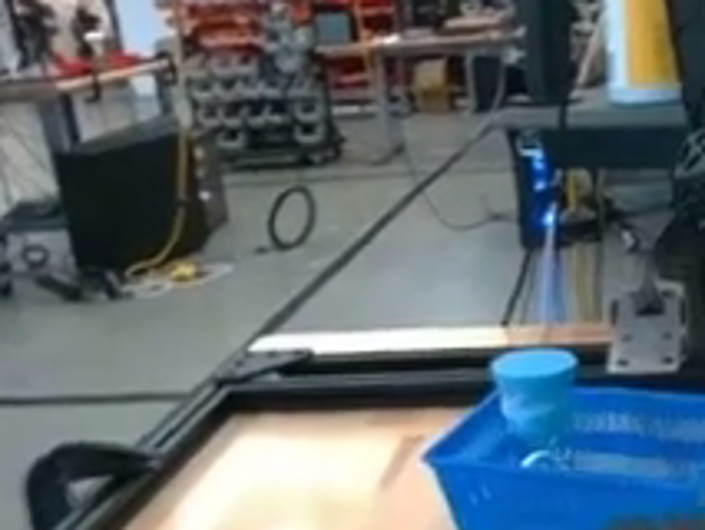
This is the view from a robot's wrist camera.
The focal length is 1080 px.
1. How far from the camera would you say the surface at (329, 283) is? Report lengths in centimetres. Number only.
420.0
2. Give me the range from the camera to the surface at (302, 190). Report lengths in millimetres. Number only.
5587
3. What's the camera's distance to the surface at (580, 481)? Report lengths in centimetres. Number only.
51.7
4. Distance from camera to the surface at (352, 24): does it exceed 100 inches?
Yes.
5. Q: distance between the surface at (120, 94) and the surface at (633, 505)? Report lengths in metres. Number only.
5.251
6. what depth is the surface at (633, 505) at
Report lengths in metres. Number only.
0.510
